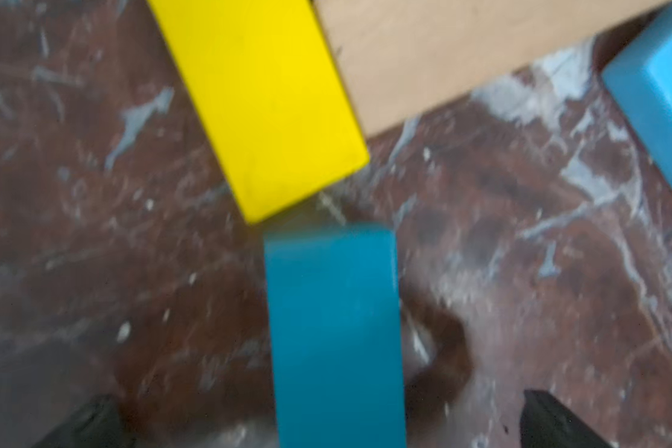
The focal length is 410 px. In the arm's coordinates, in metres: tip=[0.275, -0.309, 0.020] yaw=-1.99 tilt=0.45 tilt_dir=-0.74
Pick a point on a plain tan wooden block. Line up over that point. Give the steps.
Plain tan wooden block: at (475, 6)
Going straight down, the gripper lands at: (317, 413)
Gap right in the picture ≈ 0.034 m
Gap up in the picture ≈ 0.088 m
Picture right, in the arm's axes = (cos(yaw), sin(yaw)) = (cos(-1.99), sin(-1.99)) = (-0.407, -0.913)
Picture up, in the arm's axes = (-sin(yaw), cos(yaw)) = (0.913, -0.407)
Move = gap right × picture right + gap up × picture up = 0.034 × (-0.407, -0.913) + 0.088 × (0.913, -0.407) = (0.067, -0.067) m
Target = tip + move = (0.275, -0.309) + (0.067, -0.067) = (0.342, -0.376) m
Distance to move = √(0.067² + (-0.067)²) = 0.095 m
Lined up to begin with (within 0.02 m)? 0.095 ≥ 0.02, so no
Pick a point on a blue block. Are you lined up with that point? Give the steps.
Blue block: at (335, 308)
Going straight down, the gripper lands at: (317, 413)
Gap right in the picture ≈ 0.003 m
Gap up in the picture ≈ 0.025 m
Picture right, in the arm's axes = (cos(yaw), sin(yaw)) = (cos(-1.99), sin(-1.99)) = (-0.407, -0.913)
Picture up, in the arm's axes = (-sin(yaw), cos(yaw)) = (0.913, -0.407)
Move = gap right × picture right + gap up × picture up = 0.003 × (-0.407, -0.913) + 0.025 × (0.913, -0.407) = (0.022, -0.013) m
Target = tip + move = (0.275, -0.309) + (0.022, -0.013) = (0.297, -0.322) m
Distance to move = √(0.022² + (-0.013)²) = 0.026 m
Lined up (within 0.02 m)? 0.026 ≥ 0.02, so no
